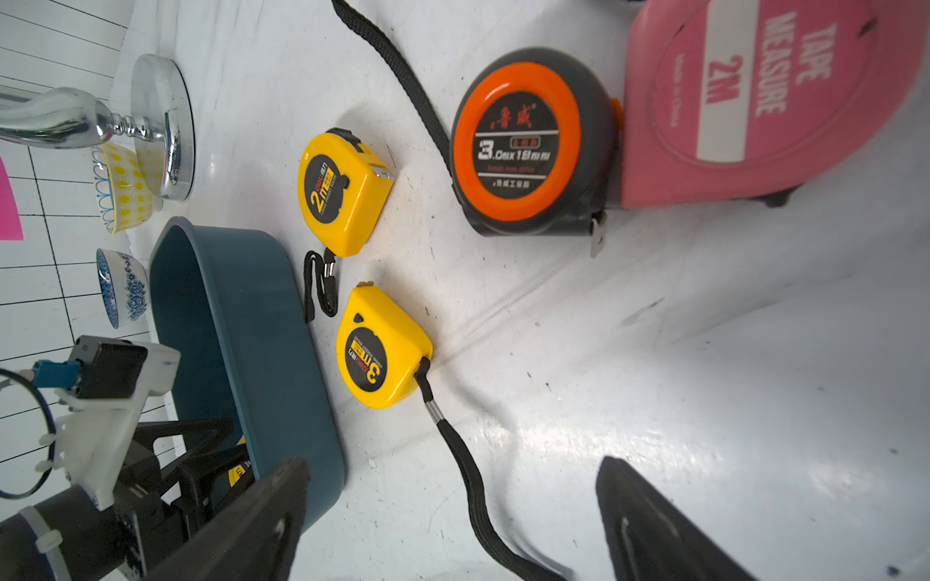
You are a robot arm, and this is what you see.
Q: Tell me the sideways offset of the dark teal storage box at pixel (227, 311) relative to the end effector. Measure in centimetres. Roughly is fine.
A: left: 15
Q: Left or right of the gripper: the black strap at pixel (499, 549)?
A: right
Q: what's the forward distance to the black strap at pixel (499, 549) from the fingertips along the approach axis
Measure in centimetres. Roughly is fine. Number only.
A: 3
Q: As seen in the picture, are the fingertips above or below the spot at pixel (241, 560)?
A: above
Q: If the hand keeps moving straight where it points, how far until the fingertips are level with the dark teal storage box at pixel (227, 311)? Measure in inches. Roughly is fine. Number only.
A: 5
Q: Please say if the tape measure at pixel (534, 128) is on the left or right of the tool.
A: right
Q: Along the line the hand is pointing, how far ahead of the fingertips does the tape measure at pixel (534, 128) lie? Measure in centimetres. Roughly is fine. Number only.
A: 5
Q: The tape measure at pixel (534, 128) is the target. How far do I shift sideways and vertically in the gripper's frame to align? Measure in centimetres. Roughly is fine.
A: right: 2, up: 8
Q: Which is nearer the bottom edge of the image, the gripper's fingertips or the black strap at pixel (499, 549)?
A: the black strap at pixel (499, 549)
